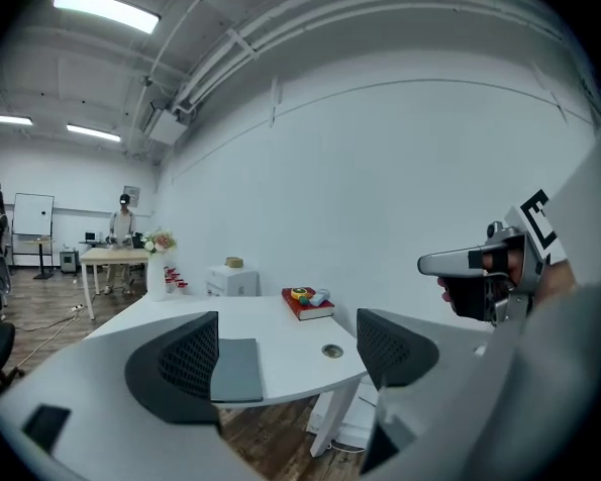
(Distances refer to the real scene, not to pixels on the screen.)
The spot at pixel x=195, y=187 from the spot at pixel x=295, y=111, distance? 1.687 m
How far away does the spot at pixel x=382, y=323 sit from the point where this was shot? 0.069 m
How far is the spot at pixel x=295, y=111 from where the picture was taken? 1.033 m
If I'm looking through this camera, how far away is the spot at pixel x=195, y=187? 1.828 m
